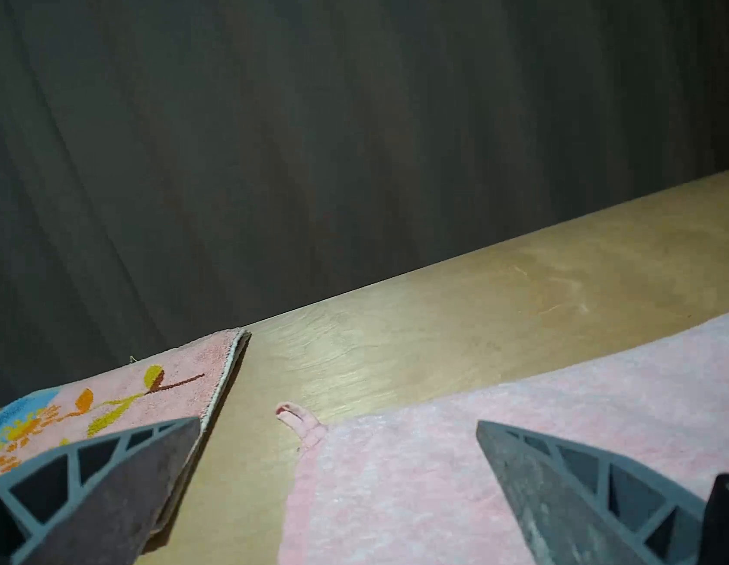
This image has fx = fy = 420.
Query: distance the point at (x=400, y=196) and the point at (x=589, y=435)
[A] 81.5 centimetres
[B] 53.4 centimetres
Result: [A] 81.5 centimetres
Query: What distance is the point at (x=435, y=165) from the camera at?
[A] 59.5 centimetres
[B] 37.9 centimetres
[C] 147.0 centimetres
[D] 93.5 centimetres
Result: [D] 93.5 centimetres
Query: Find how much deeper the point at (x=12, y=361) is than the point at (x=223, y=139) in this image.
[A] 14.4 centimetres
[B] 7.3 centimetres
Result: [A] 14.4 centimetres
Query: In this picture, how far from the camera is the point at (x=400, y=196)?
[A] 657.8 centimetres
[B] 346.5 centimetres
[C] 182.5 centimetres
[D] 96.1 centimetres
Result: [D] 96.1 centimetres
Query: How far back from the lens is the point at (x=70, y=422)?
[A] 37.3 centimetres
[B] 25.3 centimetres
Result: [A] 37.3 centimetres
